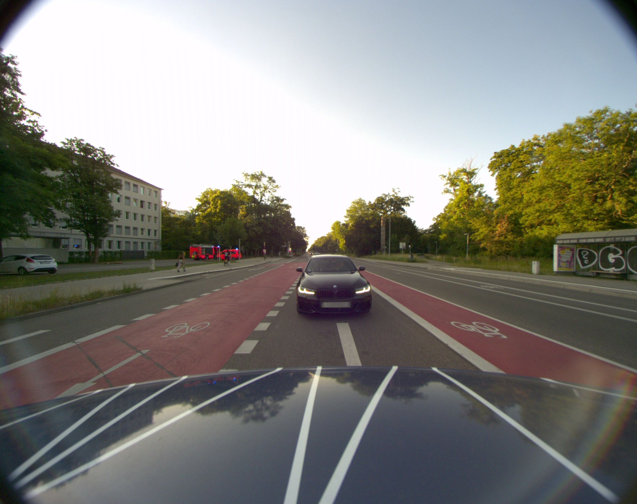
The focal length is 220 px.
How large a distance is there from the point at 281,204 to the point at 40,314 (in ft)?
174

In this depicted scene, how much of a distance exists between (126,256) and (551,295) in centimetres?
5223

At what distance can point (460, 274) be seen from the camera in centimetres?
1841

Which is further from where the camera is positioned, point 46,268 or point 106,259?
point 106,259

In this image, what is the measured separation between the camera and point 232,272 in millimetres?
19348

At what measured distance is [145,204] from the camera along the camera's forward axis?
52450 mm

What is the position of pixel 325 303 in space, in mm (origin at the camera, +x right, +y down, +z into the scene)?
(122, 1104, 5051)

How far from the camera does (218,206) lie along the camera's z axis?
58.3 meters

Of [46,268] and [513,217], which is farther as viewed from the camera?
[513,217]

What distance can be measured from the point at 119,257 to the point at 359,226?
54.9 meters

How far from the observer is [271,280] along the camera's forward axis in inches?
517

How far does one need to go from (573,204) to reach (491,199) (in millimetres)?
31659

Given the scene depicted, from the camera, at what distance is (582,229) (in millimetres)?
24314

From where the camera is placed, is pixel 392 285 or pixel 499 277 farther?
pixel 499 277

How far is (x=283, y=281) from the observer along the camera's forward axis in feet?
41.8

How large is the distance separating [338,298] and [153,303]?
6.97 m

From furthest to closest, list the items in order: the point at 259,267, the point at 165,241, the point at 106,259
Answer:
the point at 165,241 → the point at 106,259 → the point at 259,267

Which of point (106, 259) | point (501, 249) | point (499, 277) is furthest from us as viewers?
point (106, 259)

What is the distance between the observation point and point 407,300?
7.64 m

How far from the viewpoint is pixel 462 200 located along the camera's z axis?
45737 mm

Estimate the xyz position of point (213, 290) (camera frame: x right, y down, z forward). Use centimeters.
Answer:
(-491, 167, 1036)

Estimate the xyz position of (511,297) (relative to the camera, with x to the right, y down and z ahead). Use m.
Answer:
(7.53, 1.68, 8.77)

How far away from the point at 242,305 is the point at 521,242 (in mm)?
34474
